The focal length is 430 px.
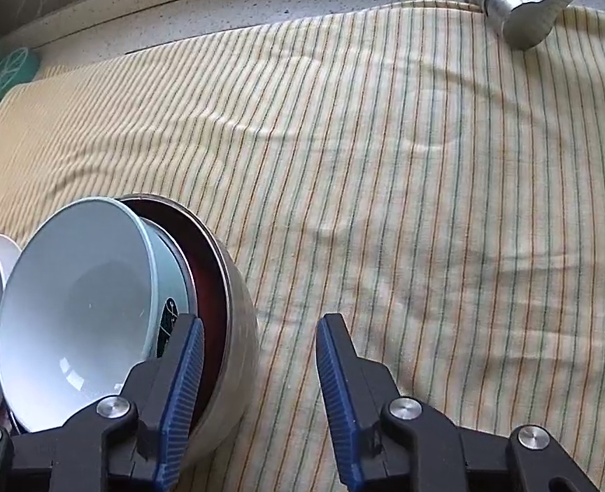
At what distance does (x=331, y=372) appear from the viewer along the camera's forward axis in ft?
0.326

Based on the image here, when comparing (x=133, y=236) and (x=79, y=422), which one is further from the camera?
(x=133, y=236)

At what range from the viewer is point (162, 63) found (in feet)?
1.212

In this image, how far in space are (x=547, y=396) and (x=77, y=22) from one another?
69.8cm

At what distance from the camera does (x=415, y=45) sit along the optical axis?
283 millimetres

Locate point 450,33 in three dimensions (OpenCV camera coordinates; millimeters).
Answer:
(112, -153, 277)

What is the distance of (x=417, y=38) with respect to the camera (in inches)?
11.18

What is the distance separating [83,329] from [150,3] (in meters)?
0.482

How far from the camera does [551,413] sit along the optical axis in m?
0.173

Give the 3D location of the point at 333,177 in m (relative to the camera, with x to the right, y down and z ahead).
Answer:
(0.019, -0.041, 0.258)

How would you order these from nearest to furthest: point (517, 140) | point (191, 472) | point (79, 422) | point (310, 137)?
point (79, 422) < point (191, 472) < point (517, 140) < point (310, 137)

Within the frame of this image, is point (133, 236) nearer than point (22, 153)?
Yes

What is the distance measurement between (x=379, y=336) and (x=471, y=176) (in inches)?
4.06

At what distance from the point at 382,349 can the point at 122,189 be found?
222 millimetres

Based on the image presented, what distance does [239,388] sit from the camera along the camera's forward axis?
169mm

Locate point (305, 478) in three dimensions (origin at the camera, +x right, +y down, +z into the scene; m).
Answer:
(0.004, 0.115, 0.193)

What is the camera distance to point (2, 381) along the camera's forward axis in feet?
0.527

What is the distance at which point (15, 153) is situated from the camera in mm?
389

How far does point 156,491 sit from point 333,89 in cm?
27.2

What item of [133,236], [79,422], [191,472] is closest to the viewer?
[79,422]

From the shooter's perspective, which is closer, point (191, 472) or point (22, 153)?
point (191, 472)

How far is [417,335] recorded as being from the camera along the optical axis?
0.677 ft

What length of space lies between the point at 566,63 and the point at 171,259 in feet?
0.912
